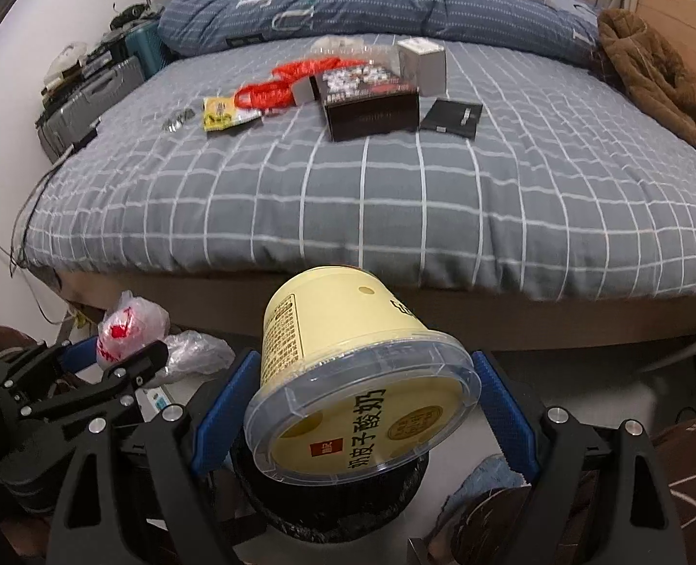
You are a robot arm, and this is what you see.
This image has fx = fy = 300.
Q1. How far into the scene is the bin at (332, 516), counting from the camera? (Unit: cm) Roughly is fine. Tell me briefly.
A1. 33 centimetres.

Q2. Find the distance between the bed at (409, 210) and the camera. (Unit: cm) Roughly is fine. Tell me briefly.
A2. Depth: 23 centimetres.

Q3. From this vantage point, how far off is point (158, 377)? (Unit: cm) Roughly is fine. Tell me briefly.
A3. 17 centimetres.

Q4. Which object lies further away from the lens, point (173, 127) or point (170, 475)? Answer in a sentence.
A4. Point (173, 127) is the farther one.

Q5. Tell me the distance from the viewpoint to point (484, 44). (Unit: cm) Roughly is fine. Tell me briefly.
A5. Roughly 63 centimetres from the viewpoint.

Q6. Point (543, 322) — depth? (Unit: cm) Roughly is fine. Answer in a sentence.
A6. I'd estimate 32 centimetres.

